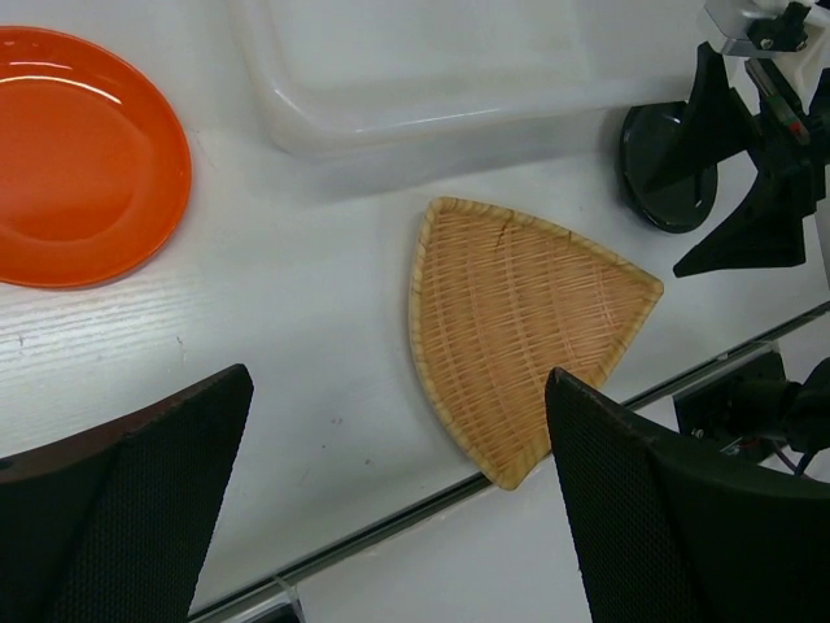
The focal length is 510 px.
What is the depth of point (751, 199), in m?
0.316
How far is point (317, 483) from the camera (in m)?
0.366
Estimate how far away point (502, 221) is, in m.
0.414
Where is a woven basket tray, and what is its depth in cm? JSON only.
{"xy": [516, 297], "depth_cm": 44.5}
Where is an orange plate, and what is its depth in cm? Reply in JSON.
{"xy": [94, 155], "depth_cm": 31.1}
